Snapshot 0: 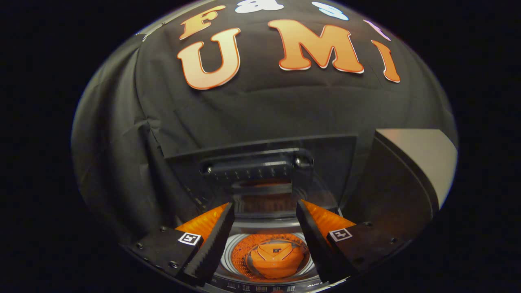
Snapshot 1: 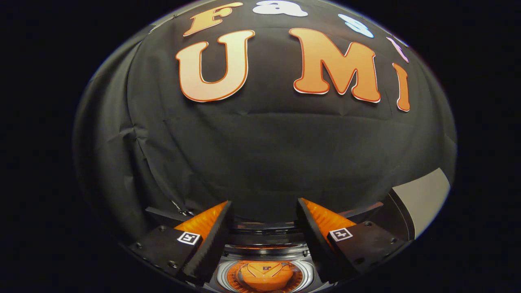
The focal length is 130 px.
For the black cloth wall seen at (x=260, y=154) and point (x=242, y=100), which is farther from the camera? the black cloth wall seen at (x=260, y=154)
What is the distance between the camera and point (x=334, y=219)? roughly 0.093 m
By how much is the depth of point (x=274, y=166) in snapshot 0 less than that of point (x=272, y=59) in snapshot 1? 0.107 m
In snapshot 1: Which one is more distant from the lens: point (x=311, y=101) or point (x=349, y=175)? point (x=349, y=175)
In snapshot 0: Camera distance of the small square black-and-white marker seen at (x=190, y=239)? roughly 0.060 m
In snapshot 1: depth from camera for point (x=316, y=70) roughly 0.326 m
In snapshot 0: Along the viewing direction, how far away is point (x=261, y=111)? roughly 0.521 m
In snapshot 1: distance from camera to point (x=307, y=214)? roughly 0.110 m
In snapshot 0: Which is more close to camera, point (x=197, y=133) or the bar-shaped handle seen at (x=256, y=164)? the bar-shaped handle seen at (x=256, y=164)
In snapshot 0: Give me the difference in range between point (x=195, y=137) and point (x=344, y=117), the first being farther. roughly 0.167 m
